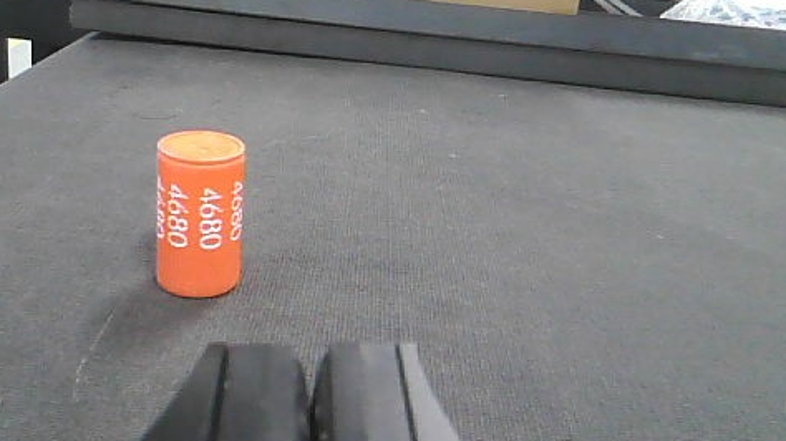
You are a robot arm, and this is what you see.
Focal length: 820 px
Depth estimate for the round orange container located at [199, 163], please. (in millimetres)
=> Looks like 413 millimetres.
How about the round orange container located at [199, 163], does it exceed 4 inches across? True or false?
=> false
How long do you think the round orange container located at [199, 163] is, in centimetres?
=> Around 9 centimetres, longest side.
